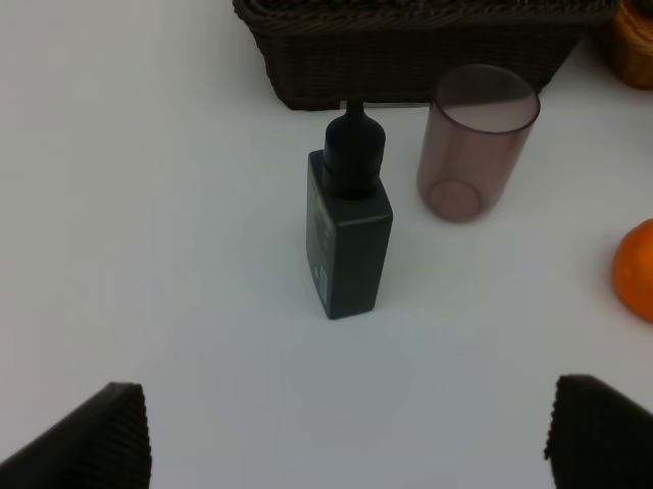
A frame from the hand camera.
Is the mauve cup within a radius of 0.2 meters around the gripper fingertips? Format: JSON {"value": false}
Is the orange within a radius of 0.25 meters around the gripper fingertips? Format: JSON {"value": false}
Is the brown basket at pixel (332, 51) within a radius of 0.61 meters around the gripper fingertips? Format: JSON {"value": true}
